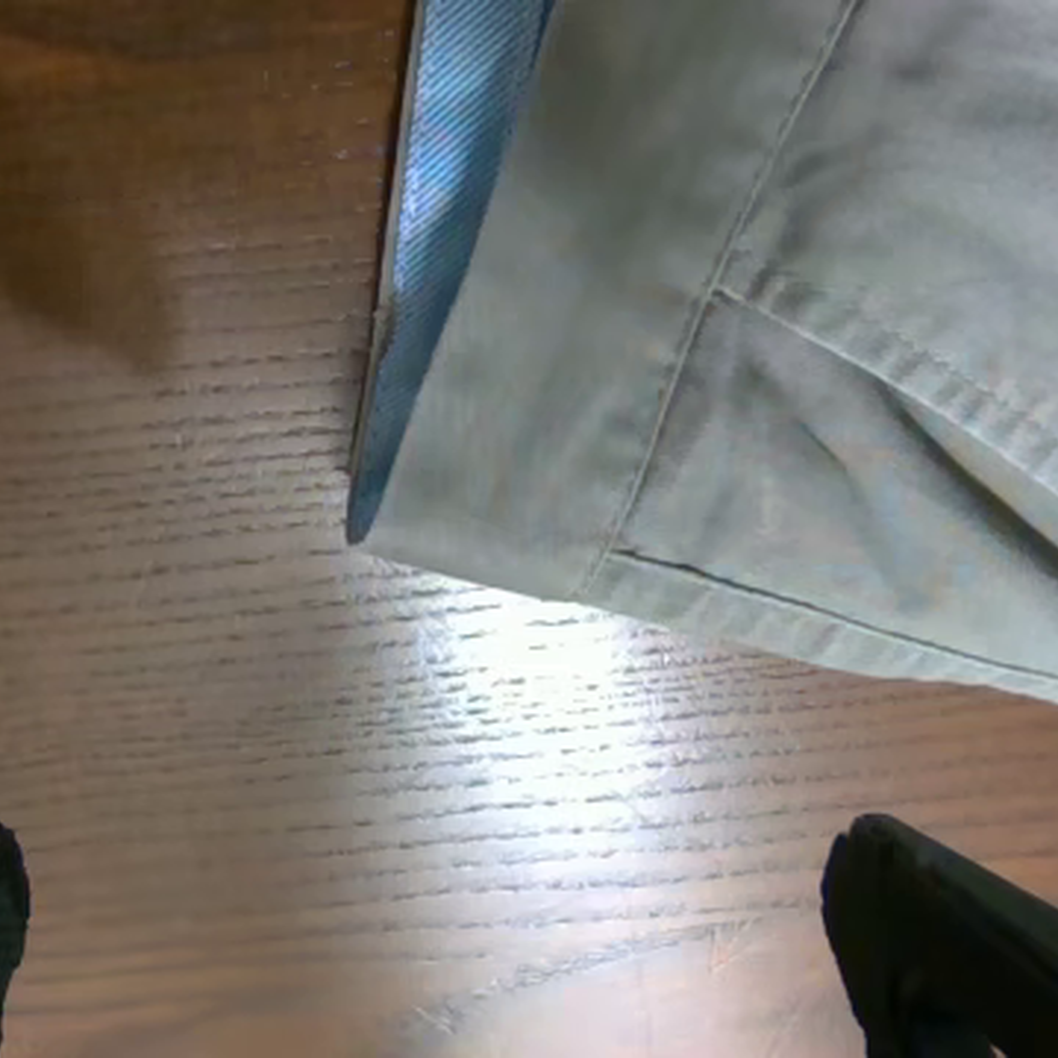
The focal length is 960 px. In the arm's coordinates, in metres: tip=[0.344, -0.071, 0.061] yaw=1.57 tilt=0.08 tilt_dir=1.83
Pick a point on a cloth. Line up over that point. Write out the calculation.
Cloth: at (889, 398)
Spot straight below the gripper: (393, 551)
Error right in the image ≈ 0.079 m
Error up in the image ≈ 0.026 m
Image right, in the arm's axes = (cos(yaw), sin(yaw)) = (cos(1.57), sin(1.57)) = (0.001, 1.000)
Image up, in the arm's axes = (-sin(yaw), cos(yaw)) = (-1.000, 0.001)
Move = error right * image right + error up * image up = 0.079 * (0.001, 1.000) + 0.026 * (-1.000, 0.001) = (-0.026, 0.079) m
Target = tip + move = (0.344, -0.071) + (-0.026, 0.079) = (0.318, 0.008) m
Length of the move = sqrt((-0.026)^2 + 0.079^2) = 0.083 m
Lined up before the move (within 0.02 m)? 0.083 >= 0.02, so no
